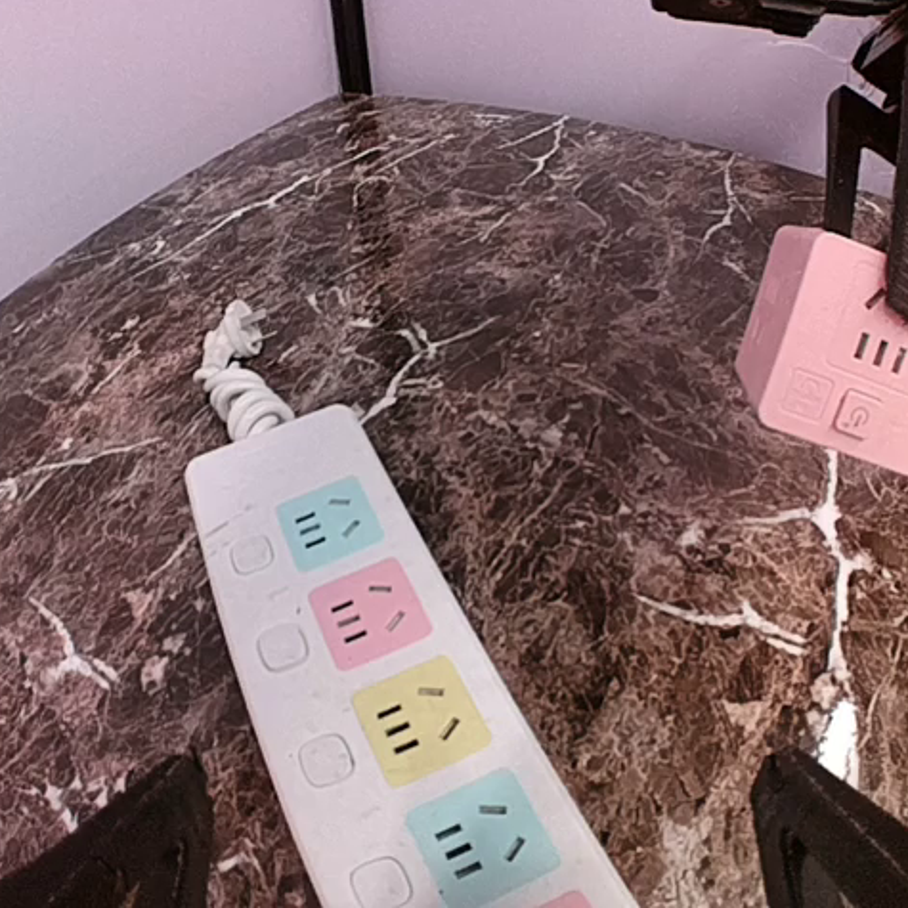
camera frame is x right, y down, z forward. where is the white power strip, in centimetres?
Answer:
(-1.5, 9.7, 17.1)
